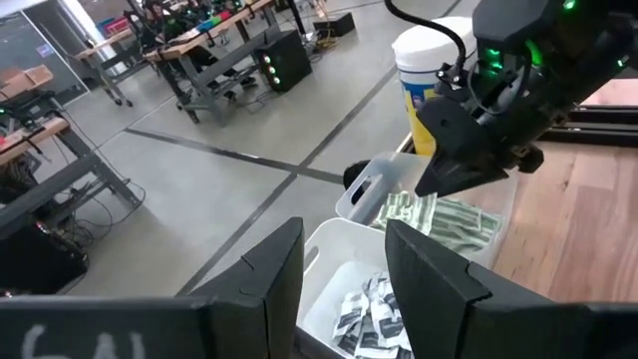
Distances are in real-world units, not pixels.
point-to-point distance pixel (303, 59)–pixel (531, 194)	11.0 feet
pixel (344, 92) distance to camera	9.7 feet
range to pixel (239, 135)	10.0 feet
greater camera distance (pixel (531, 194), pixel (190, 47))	pixel (190, 47)
